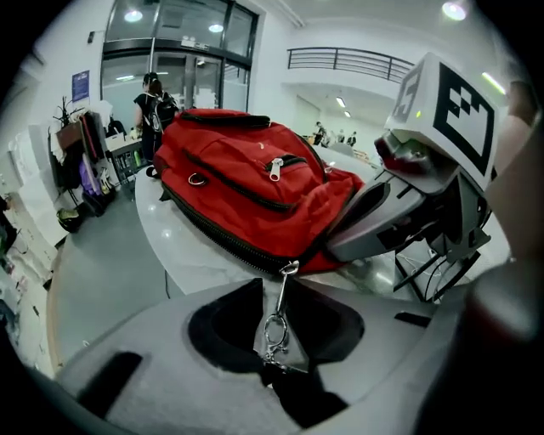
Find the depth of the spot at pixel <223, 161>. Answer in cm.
17.0
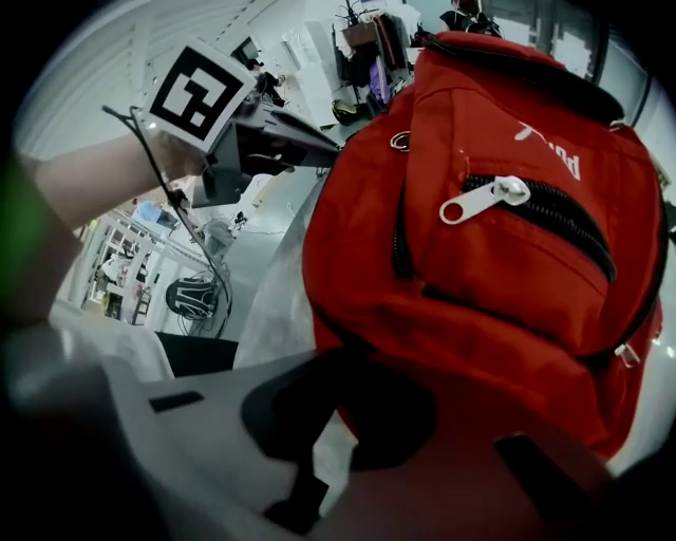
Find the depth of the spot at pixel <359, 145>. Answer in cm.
14.1
